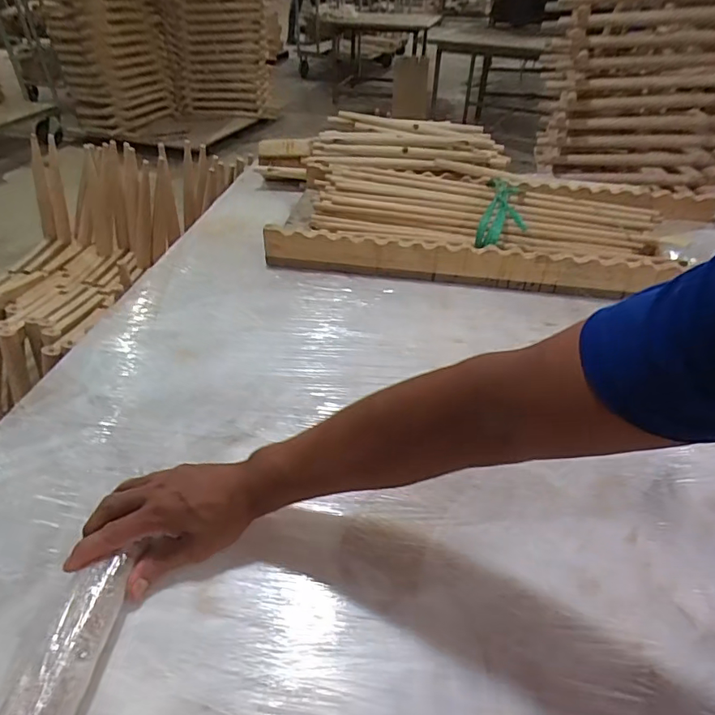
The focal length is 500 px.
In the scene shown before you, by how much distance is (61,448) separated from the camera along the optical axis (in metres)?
0.586

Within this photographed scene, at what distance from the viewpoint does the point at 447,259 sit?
87.3cm

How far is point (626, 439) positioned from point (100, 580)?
424mm

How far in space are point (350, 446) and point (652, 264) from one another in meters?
0.693

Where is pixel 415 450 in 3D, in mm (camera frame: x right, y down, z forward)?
(44, 71, 385)

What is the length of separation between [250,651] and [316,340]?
0.429 m

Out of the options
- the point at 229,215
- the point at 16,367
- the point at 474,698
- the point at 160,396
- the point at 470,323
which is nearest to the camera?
the point at 474,698

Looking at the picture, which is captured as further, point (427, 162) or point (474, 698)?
point (427, 162)

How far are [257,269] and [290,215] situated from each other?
0.234 metres

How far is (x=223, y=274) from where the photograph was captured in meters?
0.882

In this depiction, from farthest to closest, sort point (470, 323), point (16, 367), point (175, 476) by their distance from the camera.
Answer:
1. point (16, 367)
2. point (470, 323)
3. point (175, 476)

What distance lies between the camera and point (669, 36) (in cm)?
168.1

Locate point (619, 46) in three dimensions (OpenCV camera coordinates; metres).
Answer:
(0.885, -1.049, 1.703)

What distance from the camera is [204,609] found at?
447mm

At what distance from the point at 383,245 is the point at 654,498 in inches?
21.95

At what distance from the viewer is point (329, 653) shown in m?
0.421

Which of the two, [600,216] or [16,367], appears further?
[16,367]

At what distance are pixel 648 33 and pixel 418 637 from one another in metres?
2.037

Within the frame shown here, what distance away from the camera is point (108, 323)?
30.95 inches

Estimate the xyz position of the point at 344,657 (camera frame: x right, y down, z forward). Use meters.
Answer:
(-0.011, 0.248, 0.418)

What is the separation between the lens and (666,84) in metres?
1.776

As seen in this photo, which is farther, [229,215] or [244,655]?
[229,215]

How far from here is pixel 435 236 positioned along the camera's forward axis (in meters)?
0.924
